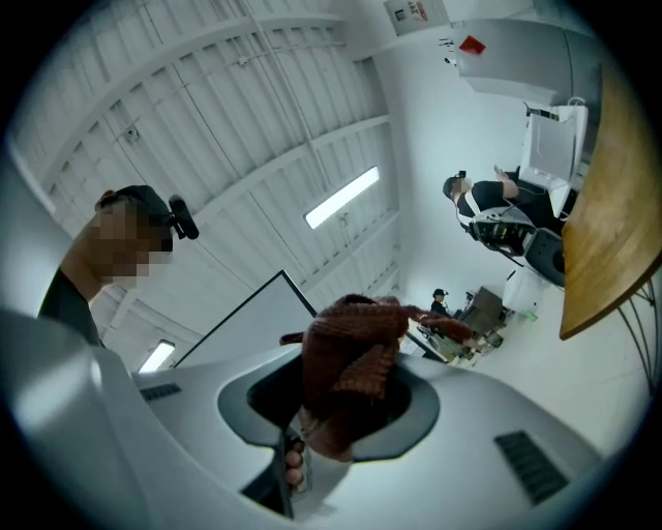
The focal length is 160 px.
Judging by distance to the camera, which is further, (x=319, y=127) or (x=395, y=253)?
(x=395, y=253)

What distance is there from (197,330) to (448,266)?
4293 millimetres

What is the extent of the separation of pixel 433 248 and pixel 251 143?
3.255 m

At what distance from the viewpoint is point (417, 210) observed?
2466 mm

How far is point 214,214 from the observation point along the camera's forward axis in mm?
1302

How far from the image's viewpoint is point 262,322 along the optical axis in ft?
1.898

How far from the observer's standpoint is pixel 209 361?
53.0cm

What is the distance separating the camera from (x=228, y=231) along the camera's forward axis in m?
1.455

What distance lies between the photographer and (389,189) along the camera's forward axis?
2627 mm

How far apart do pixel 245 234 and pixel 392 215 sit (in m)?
2.501

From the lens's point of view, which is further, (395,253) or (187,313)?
(395,253)

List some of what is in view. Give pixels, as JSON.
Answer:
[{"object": "cloth", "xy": [347, 362]}]

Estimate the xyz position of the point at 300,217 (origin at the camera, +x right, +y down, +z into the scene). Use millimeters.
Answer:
(-328, -555, 1901)

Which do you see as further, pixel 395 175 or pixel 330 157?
pixel 395 175

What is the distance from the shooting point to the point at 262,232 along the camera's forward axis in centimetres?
169.2

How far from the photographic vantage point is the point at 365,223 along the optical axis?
2.671 metres

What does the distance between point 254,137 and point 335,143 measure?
3.172ft

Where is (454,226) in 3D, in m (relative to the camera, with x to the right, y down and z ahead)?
(1.986, -0.568, 2.029)
